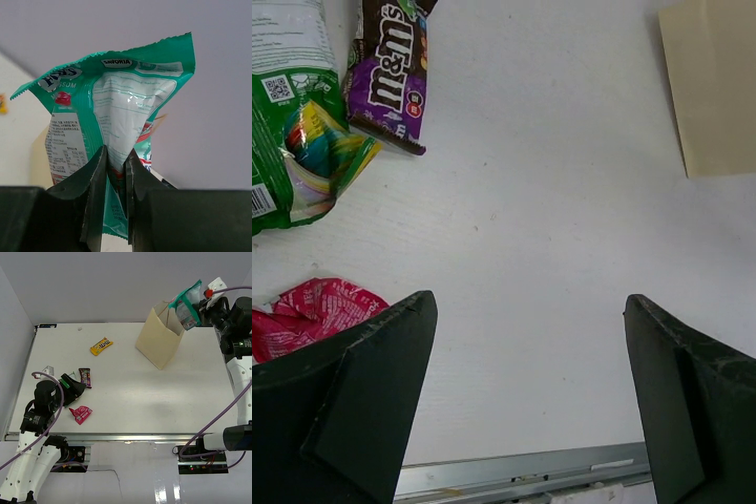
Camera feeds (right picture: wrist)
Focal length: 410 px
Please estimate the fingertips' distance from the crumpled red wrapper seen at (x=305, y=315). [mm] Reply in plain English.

166 millimetres away.

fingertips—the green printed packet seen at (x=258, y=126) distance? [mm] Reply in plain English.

183 millimetres, roughly.

